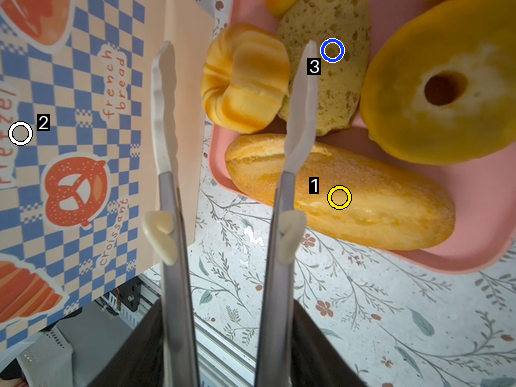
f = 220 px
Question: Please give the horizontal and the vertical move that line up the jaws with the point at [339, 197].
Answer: 8.8 centimetres right / 0.6 centimetres up.

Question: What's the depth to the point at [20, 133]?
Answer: About 12.7 centimetres.

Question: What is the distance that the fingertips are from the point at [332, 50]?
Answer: About 20.3 centimetres.

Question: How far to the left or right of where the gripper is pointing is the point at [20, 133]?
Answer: 12.0 centimetres left.

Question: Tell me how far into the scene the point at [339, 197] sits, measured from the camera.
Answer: About 16.8 centimetres.

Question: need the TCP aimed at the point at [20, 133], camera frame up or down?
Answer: Up.

